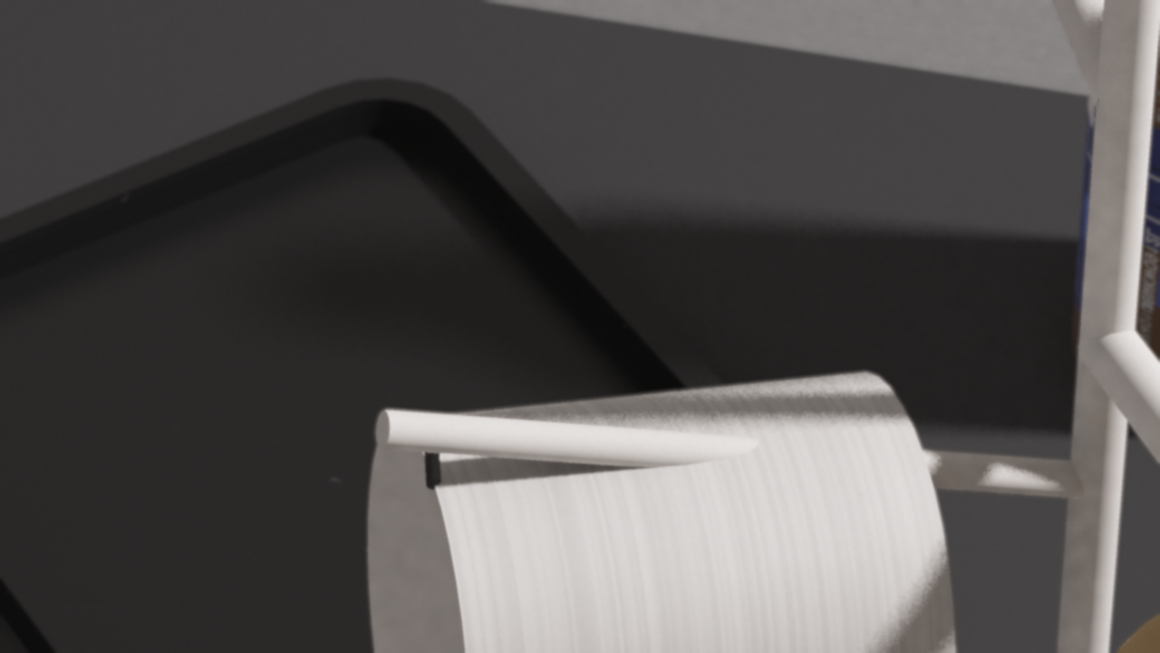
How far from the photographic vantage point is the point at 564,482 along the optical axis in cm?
84.8

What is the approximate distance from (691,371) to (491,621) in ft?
1.21

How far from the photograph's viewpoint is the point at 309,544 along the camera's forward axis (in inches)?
46.28

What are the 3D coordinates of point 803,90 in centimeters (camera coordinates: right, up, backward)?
(5.7, 6.0, -129.5)

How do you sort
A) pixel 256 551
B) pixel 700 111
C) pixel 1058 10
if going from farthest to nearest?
pixel 700 111 > pixel 256 551 > pixel 1058 10

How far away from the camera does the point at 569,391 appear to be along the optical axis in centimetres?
121.1

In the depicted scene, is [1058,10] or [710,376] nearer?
[1058,10]

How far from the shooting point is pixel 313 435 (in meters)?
1.20

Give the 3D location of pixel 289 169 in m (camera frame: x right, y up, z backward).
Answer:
(-0.072, 0.039, -1.271)

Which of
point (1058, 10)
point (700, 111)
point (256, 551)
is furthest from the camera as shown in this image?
point (700, 111)

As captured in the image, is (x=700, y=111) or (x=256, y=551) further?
(x=700, y=111)

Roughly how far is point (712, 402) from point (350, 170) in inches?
16.20

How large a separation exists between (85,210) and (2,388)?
0.180ft

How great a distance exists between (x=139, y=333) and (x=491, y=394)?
8.8 centimetres

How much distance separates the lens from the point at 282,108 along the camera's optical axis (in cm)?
127.0

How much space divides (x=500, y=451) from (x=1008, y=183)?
17.63 inches

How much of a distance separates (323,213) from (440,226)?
29mm

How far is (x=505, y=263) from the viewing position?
124.5cm

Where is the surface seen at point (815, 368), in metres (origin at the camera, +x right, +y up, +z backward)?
(0.056, -0.010, -1.220)

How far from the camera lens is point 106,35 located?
1.31m

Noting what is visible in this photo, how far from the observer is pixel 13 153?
128.2 cm

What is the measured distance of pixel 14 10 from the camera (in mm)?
1323

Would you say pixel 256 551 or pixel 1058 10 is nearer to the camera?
pixel 1058 10
